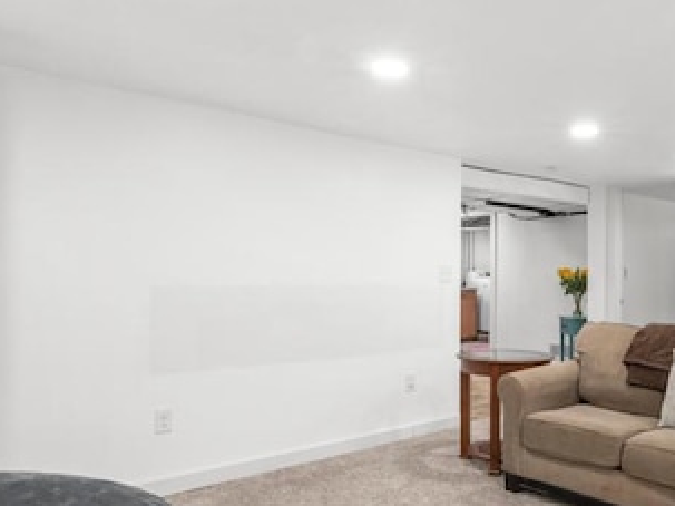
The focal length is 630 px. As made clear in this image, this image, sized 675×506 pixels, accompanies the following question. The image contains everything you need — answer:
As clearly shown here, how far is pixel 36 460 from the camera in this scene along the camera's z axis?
11.4 feet

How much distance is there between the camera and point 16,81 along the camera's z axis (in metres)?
3.49

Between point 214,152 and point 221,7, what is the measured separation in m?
1.50

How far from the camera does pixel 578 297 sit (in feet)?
24.4

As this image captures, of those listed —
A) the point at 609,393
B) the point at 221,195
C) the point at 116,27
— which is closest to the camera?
the point at 116,27

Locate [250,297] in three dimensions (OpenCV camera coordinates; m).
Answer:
(-0.50, 0.28, 4.13)

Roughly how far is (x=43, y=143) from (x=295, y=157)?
4.62 ft

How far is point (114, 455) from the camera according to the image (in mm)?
3667

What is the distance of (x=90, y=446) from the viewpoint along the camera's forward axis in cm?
360

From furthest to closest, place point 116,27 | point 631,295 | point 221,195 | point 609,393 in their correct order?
1. point 631,295
2. point 221,195
3. point 609,393
4. point 116,27

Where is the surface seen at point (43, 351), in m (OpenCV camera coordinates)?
(-1.40, 0.49, 3.51)

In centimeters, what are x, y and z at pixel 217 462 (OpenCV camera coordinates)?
(-67, 125, 395)

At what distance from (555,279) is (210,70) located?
6.18 meters

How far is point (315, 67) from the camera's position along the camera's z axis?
320 cm

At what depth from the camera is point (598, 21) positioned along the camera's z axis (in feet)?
7.85

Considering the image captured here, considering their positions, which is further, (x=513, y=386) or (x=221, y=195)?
(x=221, y=195)

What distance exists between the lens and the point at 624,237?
659cm

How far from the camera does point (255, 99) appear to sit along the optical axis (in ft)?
12.6

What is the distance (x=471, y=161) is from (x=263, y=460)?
116 inches

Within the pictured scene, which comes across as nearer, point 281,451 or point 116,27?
point 116,27

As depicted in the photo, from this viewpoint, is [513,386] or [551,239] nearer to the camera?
[513,386]

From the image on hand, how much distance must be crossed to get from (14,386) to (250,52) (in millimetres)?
1960

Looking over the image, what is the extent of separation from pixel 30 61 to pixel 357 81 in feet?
5.01
